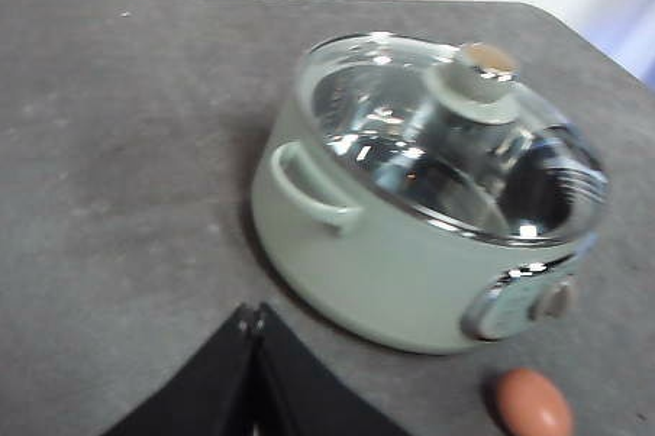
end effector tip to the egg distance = 38.4 centimeters.
